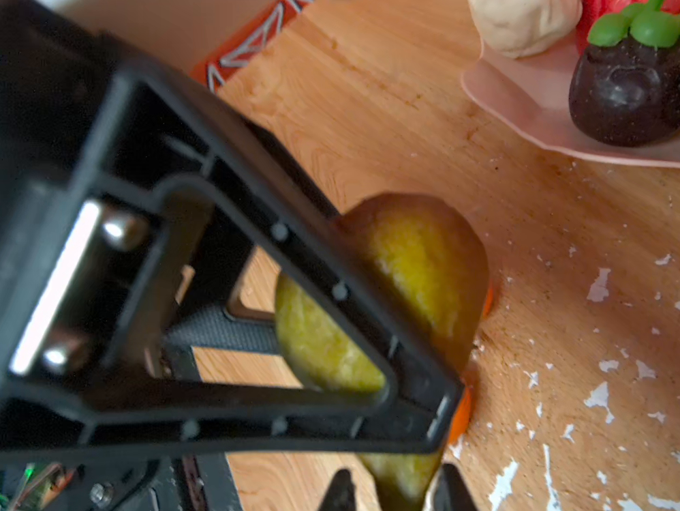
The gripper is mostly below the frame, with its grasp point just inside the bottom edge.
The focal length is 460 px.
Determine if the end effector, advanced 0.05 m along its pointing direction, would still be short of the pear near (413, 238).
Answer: No.
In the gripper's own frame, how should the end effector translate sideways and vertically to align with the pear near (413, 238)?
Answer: Right by 0.003 m, then up by 0.039 m.
